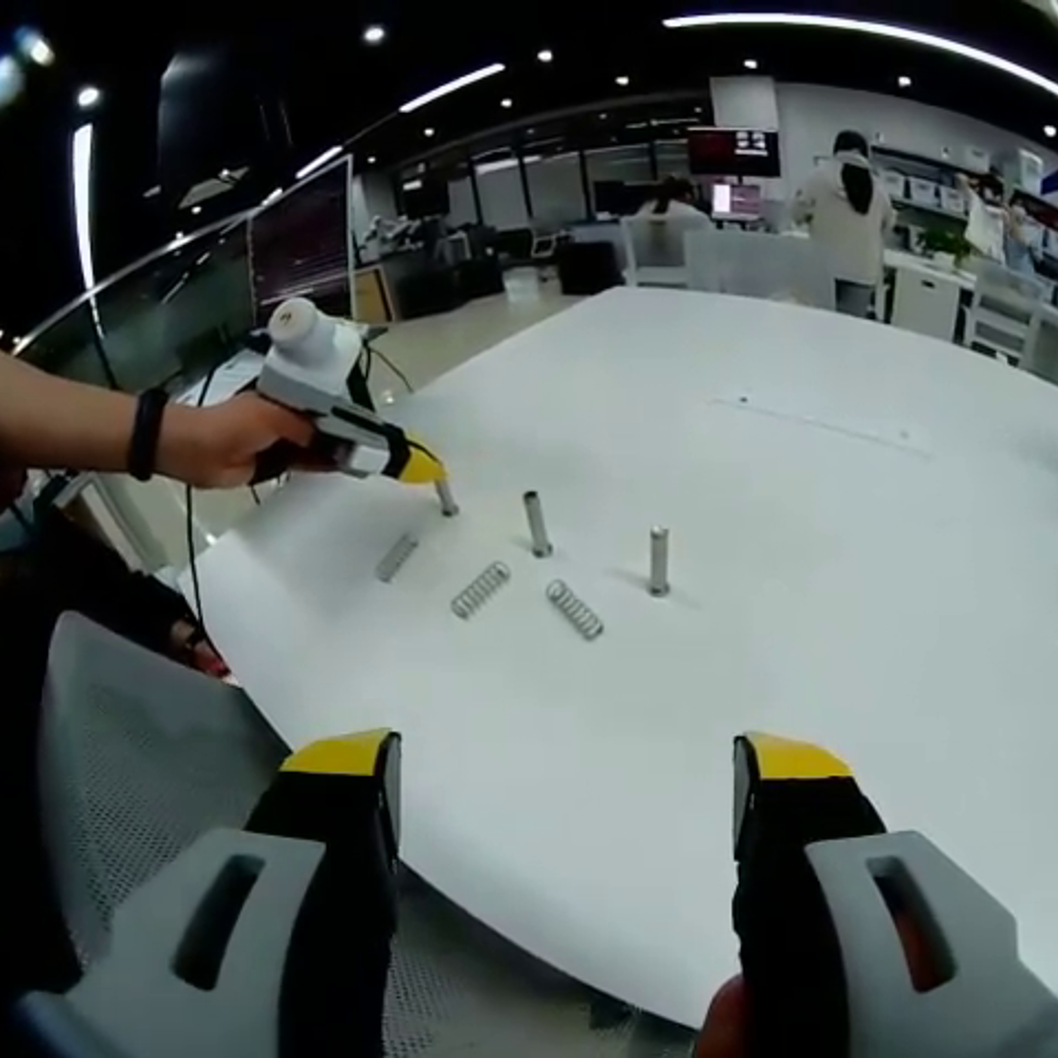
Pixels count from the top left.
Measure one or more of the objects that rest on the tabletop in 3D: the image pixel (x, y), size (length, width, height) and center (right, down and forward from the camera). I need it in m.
1. metal cylindrical peg: [657, 585]; [0.012, 0.006, 0.055]; [0.090, 0.026, 0.312] m

